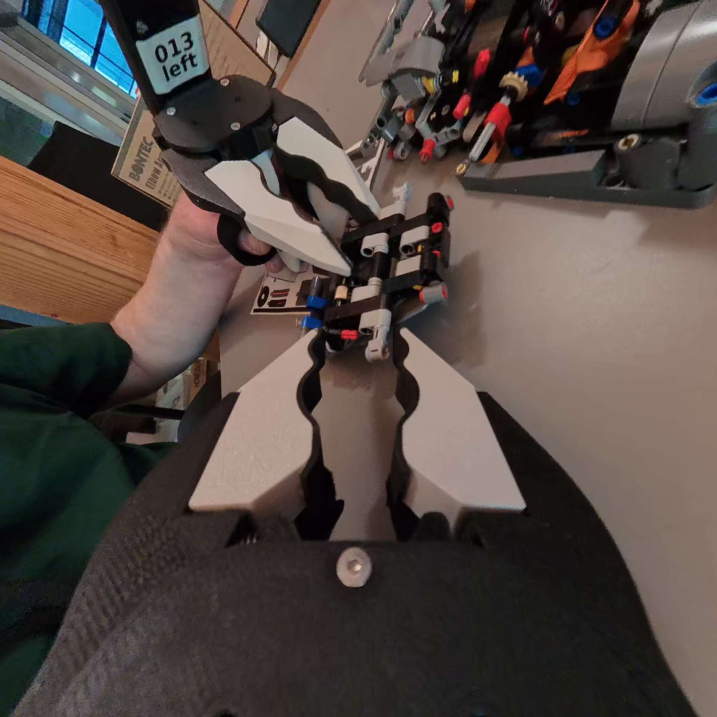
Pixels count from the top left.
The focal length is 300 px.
In the comparison between the subassembly at [391, 264] and point [78, 427], the closer to the camera is the subassembly at [391, 264].
Of point [572, 11] and the sticker sheet at [275, 297], the one in front from the camera's view is point [572, 11].
The camera is separated from point [144, 60] by sixteen centimetres.
Between point [11, 103] and point [273, 167], the one more in the foreground is point [273, 167].
Of the two, point [103, 121] and point [556, 429], the one nearest the camera is point [556, 429].
Straight-line distance, point [144, 60] to the subassembly at [391, 264]: seventeen centimetres.
